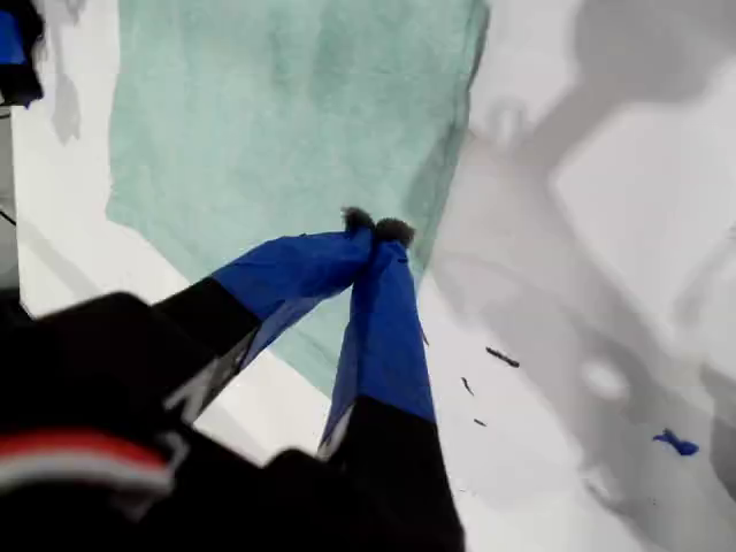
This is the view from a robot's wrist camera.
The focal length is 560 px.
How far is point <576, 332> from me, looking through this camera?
22.2 centimetres
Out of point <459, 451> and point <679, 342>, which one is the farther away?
Point <459, 451>
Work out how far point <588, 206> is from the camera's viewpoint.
20.9 centimetres
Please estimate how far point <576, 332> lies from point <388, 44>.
14.2 centimetres
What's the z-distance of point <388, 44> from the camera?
24.0 centimetres
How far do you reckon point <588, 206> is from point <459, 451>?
12.7 centimetres
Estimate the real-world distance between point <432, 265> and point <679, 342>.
9.9 centimetres
